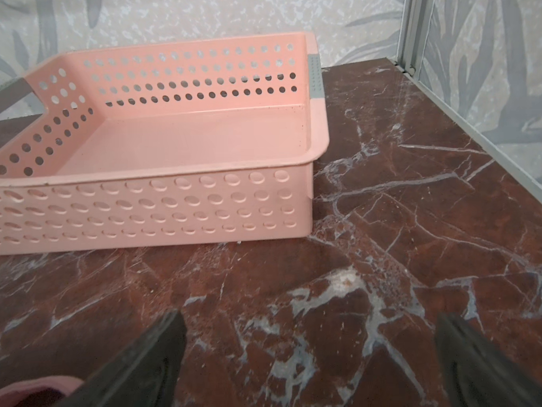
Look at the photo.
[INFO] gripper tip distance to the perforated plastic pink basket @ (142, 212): 14.2 centimetres.
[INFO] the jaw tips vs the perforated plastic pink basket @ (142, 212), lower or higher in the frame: Lower.
